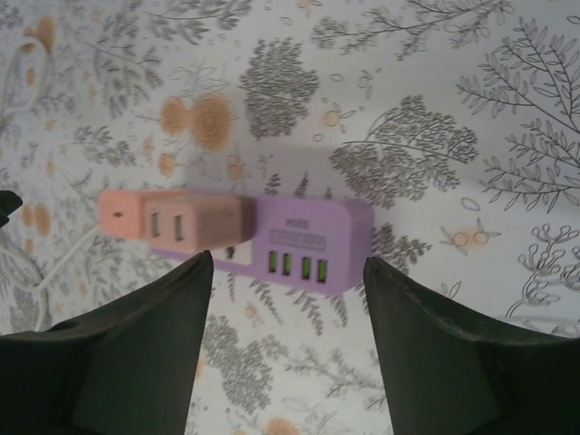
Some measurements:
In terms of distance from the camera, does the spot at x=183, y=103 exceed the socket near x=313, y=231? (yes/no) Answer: yes
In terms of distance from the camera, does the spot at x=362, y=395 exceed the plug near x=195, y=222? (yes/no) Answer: yes
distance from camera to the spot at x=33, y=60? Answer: 39.5 centimetres
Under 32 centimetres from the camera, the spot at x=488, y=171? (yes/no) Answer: yes
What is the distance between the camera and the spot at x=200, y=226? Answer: 16.8 centimetres
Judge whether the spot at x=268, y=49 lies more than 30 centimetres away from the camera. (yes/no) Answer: no
